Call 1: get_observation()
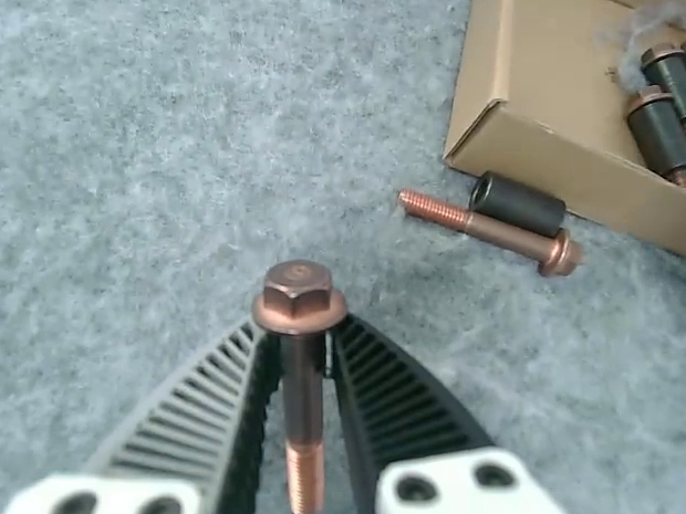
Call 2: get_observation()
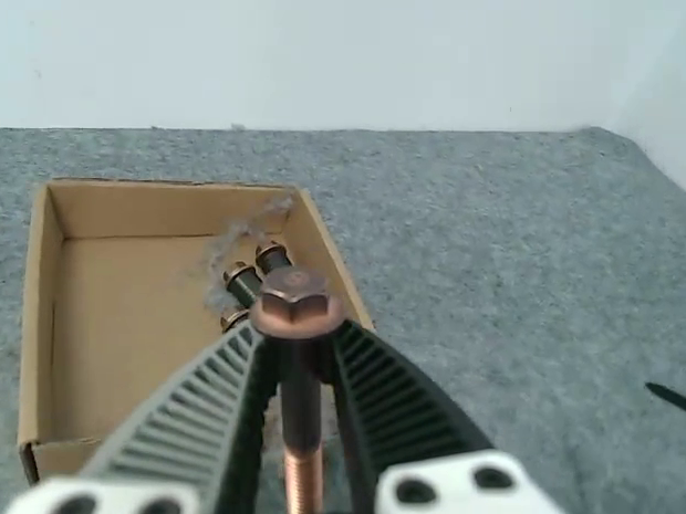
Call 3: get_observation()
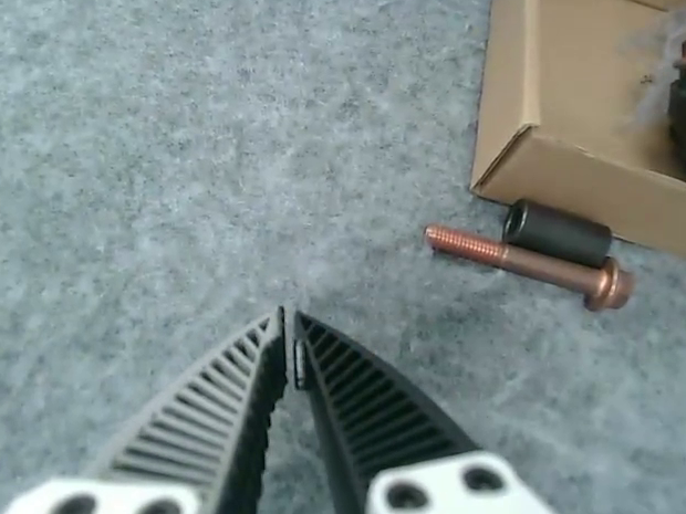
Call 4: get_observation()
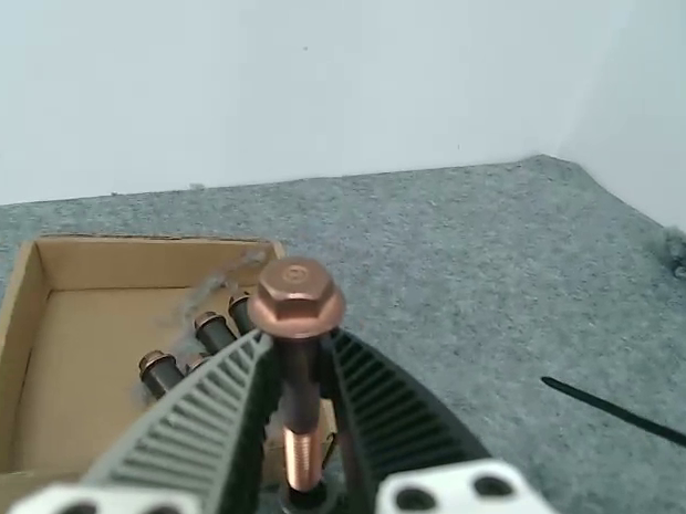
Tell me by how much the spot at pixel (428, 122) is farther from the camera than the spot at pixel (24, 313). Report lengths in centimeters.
25.0 cm.
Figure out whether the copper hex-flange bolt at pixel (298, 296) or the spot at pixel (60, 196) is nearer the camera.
The copper hex-flange bolt at pixel (298, 296).
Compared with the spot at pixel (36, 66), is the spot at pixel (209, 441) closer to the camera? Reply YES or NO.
YES.
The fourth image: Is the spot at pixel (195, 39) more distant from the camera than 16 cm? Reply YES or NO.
YES.
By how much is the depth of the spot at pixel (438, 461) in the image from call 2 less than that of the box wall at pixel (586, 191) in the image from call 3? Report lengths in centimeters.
11.7 cm.
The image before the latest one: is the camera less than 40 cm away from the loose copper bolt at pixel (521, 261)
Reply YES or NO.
YES.
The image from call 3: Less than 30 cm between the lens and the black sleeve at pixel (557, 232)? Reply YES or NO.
YES.
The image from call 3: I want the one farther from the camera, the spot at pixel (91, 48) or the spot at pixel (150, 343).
The spot at pixel (91, 48).
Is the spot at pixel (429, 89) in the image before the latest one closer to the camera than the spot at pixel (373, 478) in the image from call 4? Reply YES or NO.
NO.
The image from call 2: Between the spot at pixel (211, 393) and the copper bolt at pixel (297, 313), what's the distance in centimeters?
2.7 cm.
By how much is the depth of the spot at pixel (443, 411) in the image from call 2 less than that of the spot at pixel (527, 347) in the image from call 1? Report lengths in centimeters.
9.3 cm.
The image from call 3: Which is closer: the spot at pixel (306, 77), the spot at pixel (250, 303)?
The spot at pixel (250, 303).
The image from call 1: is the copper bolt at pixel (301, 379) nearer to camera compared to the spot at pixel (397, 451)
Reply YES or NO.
NO.
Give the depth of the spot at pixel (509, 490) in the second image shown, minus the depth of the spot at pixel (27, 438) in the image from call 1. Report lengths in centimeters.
-6.7 cm.
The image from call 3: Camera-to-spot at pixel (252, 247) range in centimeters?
18.2 cm.
